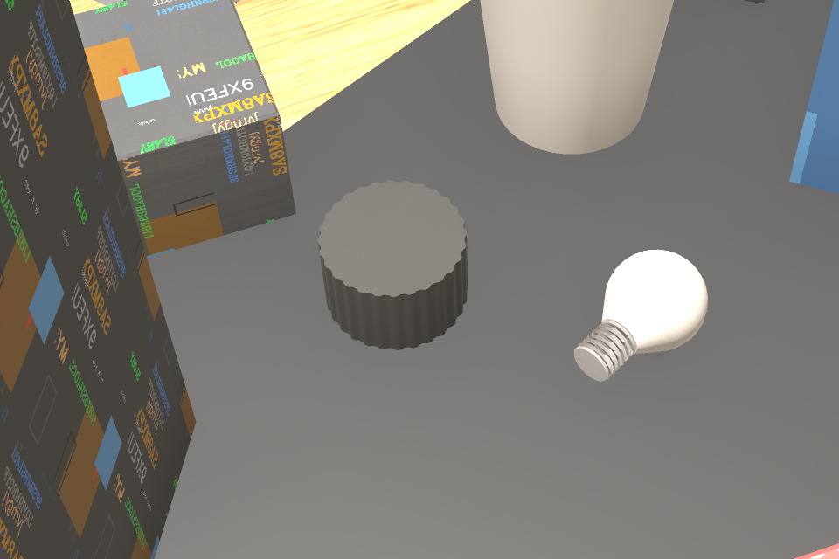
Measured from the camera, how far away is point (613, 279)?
1.293ft

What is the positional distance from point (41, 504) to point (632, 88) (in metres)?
0.22

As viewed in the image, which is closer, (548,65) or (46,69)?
(46,69)

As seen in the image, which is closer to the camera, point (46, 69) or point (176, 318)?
point (46, 69)

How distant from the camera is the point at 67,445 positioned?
0.30 m

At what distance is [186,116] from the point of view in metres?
0.40

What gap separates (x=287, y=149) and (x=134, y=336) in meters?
0.13

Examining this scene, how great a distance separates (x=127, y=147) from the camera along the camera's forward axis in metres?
0.40

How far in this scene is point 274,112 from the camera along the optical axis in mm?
403

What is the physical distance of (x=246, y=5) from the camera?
0.50 m

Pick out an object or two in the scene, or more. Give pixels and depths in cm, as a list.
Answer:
- bulb [644,312]: 38.5 cm

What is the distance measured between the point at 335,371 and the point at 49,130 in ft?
0.49

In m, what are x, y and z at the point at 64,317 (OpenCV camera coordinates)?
(-0.070, 0.007, 0.292)

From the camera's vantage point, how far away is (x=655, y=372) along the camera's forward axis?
0.40 m

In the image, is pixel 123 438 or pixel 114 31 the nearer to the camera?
pixel 123 438

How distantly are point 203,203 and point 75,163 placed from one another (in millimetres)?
132

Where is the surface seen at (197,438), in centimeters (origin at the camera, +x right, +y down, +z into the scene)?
(-5.9, 4.2, 39.3)

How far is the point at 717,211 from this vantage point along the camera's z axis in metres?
0.43
